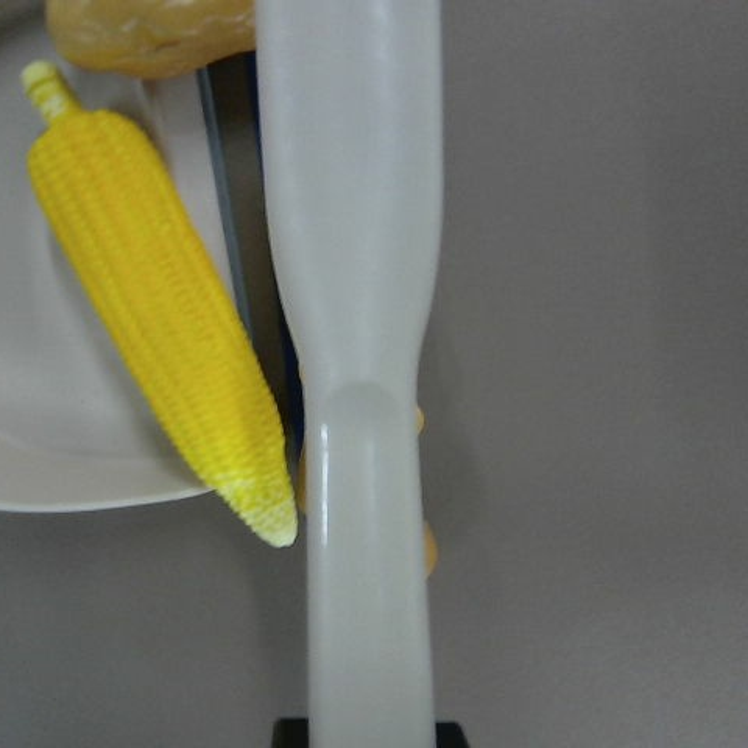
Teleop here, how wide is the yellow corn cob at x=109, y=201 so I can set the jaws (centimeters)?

4.6

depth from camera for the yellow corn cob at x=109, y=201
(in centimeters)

27.1

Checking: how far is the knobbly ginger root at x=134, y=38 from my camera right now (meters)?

0.258

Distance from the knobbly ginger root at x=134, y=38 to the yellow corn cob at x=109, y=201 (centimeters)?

5.8

